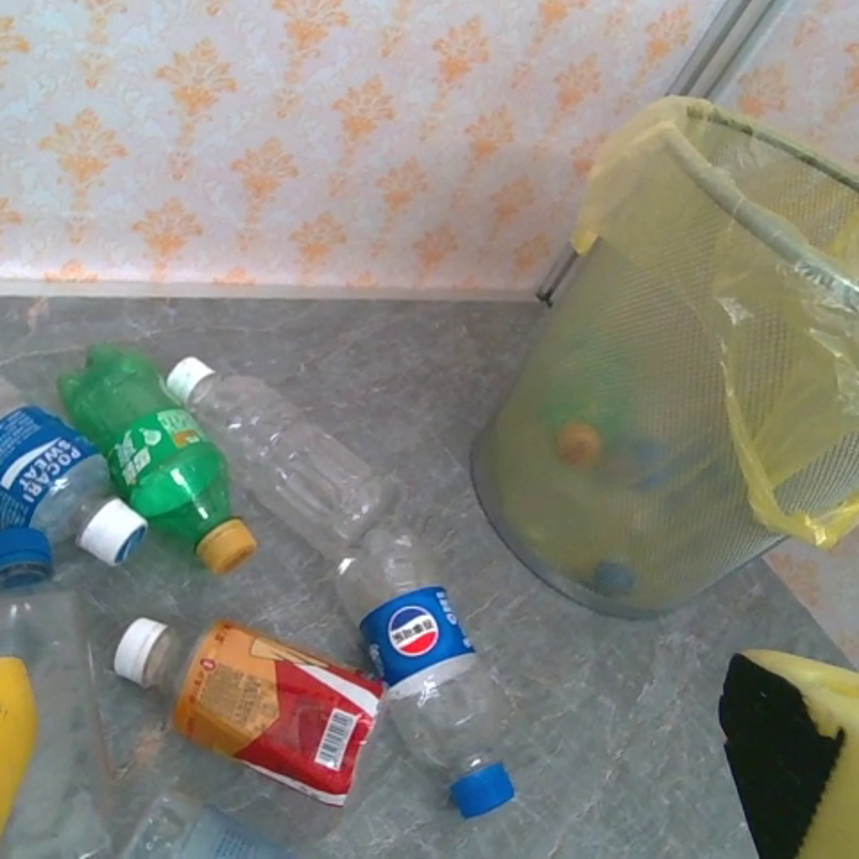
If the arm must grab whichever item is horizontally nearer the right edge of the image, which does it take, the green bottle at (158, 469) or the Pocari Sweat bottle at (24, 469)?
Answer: the green bottle
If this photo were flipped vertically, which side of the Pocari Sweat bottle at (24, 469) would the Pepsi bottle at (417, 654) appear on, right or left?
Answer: right
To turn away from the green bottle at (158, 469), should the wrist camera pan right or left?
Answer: right
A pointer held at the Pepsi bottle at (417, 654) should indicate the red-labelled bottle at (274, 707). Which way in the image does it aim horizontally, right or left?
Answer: left
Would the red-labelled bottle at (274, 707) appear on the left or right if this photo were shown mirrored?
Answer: right
